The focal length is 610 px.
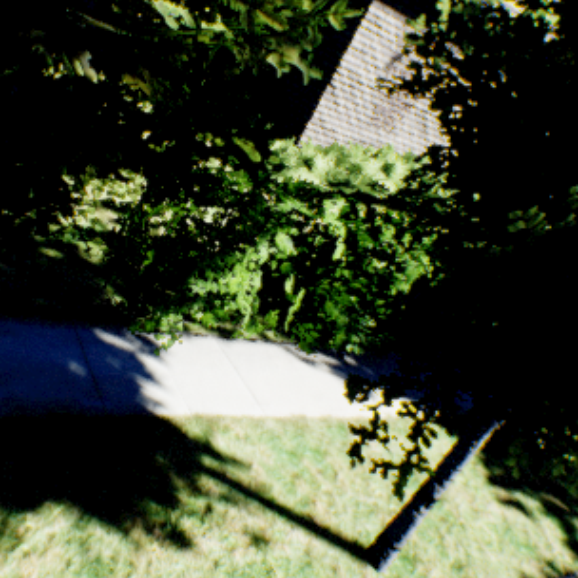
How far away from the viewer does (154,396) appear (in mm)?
5330

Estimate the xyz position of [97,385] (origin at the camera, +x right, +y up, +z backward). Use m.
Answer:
(-1.64, -0.80, -5.05)

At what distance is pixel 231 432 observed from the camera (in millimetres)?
5484

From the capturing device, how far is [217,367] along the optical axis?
6.23 meters

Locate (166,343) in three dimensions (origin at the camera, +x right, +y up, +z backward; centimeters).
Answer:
(-128, -53, -611)

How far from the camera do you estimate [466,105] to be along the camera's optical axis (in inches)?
191

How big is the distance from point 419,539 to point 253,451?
156cm

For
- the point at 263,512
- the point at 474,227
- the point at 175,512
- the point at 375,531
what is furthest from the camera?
the point at 375,531

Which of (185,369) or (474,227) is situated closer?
(474,227)

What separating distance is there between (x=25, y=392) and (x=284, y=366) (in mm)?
3104

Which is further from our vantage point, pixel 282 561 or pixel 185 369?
pixel 185 369

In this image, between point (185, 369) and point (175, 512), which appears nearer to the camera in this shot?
point (175, 512)

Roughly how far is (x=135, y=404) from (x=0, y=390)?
3.72ft

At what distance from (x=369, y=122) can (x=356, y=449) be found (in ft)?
27.2

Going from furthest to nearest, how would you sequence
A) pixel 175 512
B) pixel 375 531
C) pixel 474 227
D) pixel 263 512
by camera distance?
pixel 375 531 → pixel 263 512 → pixel 175 512 → pixel 474 227

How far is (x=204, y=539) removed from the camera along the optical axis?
172 inches

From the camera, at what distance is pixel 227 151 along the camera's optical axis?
5494 millimetres

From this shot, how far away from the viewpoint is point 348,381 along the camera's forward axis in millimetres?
4061

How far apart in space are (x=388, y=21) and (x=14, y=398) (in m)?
8.57

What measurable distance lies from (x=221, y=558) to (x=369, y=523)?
63.0 inches

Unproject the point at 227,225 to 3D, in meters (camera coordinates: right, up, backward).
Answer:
(-0.61, 0.61, -5.65)

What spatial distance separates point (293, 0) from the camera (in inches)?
248

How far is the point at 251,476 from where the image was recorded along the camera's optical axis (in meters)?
5.16
